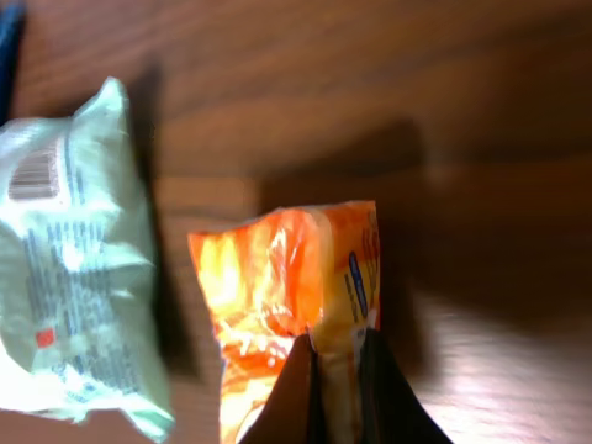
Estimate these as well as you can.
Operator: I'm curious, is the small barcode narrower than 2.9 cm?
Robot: yes
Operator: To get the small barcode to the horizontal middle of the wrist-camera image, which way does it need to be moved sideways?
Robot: right
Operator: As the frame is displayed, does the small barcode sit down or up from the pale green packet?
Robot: up
